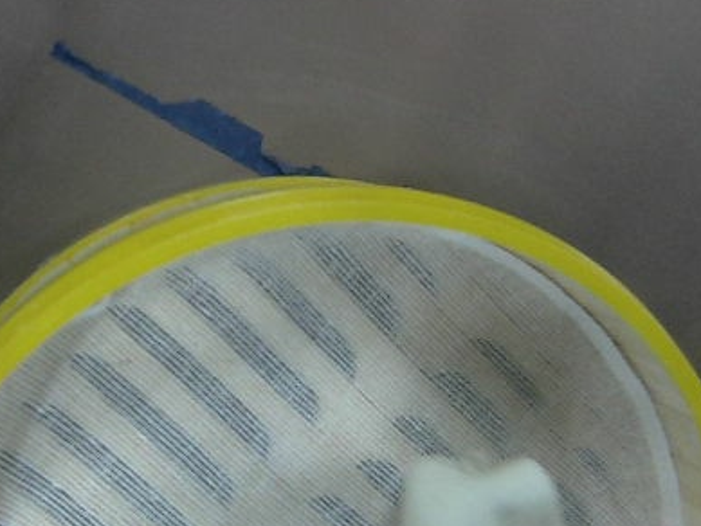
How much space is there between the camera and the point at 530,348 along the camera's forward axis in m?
0.222

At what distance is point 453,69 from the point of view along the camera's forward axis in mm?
252

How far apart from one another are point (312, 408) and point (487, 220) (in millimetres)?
66

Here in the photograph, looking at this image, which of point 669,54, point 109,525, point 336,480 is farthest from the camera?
point 669,54

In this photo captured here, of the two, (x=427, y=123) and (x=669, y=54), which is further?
(x=669, y=54)

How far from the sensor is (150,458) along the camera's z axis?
20.2 centimetres

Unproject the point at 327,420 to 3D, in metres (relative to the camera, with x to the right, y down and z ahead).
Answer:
(-0.006, 0.041, 0.216)

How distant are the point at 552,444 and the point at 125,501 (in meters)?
0.113

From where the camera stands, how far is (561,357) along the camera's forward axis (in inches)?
8.76

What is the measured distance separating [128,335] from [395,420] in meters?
0.073

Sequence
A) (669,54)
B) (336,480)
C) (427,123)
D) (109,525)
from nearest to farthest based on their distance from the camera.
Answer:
1. (109,525)
2. (336,480)
3. (427,123)
4. (669,54)

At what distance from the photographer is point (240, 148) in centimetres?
23.6

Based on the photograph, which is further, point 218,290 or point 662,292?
point 662,292

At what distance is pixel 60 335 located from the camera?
0.190 m

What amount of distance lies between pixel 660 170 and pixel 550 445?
10.2 centimetres

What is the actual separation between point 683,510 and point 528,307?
0.070 m

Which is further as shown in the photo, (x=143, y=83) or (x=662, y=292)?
(x=662, y=292)

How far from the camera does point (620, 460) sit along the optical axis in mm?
228

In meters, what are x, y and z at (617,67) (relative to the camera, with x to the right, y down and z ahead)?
(0.081, -0.060, 0.267)

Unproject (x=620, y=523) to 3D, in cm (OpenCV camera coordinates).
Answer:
(7.4, 7.1, 23.2)

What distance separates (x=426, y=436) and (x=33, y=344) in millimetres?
106

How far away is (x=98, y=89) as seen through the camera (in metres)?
0.223

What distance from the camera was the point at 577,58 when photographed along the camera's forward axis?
26.3cm
